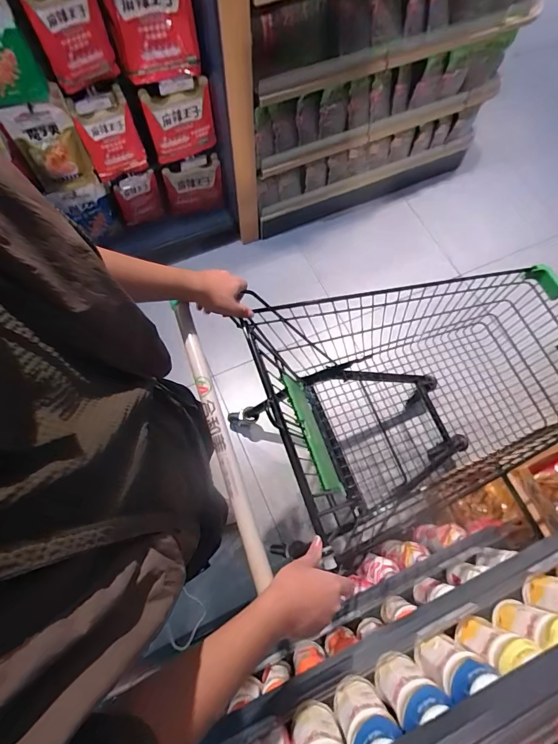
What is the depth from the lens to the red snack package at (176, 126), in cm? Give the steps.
Opposite edges: (146, 89), (162, 165)
Physical span across the line of sight ≈ 28.0 cm
Span in the image = √((162 - 146)² + (165 - 89)²) = 78 px
Focal length ≈ 400 px
Distance = focal length · physical span / span in the image = 400 · 28.0 / 78 = 143.6 cm
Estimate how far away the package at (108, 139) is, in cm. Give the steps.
Opposite edges: (90, 93), (121, 176)
Physical span across the line of sight ≈ 31.1 cm
Span in the image = √((121 - 90)² + (176 - 93)²) = 89 px
Distance = focal length · physical span / span in the image = 400 · 31.1 / 89 = 139.8 cm
